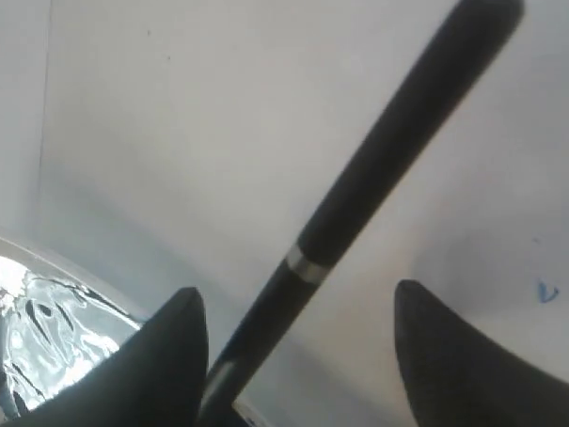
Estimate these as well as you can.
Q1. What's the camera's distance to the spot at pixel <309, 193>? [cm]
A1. Maybe 13.1 cm.

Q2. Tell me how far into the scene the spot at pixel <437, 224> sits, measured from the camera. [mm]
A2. The depth is 116 mm.

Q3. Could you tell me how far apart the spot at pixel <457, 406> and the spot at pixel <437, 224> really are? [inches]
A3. approx 2.0 in

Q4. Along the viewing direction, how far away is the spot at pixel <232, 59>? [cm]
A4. Roughly 12.7 cm from the viewpoint.

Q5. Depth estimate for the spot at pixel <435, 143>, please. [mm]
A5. Depth: 108 mm.

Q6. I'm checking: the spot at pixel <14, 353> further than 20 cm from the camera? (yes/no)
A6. yes

